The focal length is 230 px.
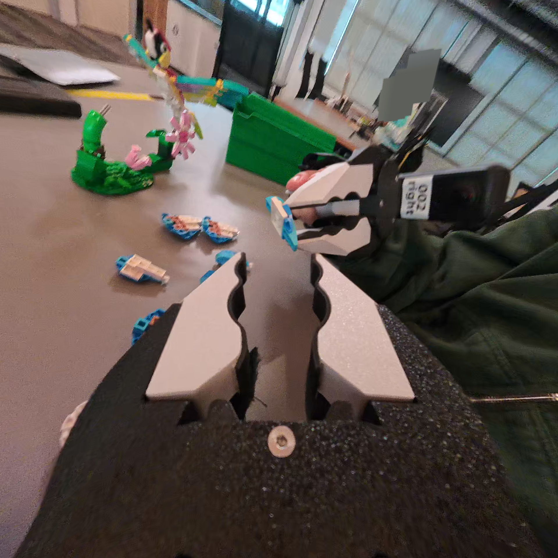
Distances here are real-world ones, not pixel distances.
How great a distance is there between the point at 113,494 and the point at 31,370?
0.538ft

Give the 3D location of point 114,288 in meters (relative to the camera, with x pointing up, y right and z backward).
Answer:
(-0.008, -0.144, -0.205)

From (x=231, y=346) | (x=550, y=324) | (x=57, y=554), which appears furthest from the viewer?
(x=550, y=324)

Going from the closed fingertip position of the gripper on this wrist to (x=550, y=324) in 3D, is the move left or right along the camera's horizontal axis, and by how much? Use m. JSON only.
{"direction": "right", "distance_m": 0.250}

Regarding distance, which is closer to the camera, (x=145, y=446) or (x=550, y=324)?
(x=145, y=446)

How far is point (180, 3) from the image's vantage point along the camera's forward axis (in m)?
3.18

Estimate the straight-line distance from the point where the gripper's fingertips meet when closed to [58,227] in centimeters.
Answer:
22.3

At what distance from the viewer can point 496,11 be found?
3858mm

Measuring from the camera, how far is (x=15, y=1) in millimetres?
2540

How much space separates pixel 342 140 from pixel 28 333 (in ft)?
6.22

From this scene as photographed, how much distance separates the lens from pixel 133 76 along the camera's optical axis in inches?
23.71

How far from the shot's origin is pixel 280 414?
19.2 centimetres

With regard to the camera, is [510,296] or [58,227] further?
[510,296]

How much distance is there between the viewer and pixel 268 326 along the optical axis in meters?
0.25

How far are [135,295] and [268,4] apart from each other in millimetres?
4017

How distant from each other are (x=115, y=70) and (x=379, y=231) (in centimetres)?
76.6

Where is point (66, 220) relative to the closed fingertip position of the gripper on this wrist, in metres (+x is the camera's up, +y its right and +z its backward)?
(0.043, -0.210, -0.079)

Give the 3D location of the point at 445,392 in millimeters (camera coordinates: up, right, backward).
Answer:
(-31, 45, -63)

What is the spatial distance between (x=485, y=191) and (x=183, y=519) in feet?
0.82

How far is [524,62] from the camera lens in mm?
4228

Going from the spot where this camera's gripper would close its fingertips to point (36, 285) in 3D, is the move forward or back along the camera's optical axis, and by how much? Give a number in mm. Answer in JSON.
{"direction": "forward", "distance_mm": 28}

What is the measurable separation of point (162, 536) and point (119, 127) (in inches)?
20.78

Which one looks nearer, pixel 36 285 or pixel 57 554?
pixel 57 554

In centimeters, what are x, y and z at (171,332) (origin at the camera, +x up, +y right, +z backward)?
(-1.8, -3.7, -8.0)

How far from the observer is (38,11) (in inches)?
107.95

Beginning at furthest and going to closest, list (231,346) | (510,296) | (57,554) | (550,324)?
(510,296) → (550,324) → (231,346) → (57,554)

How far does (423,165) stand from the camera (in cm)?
489.9
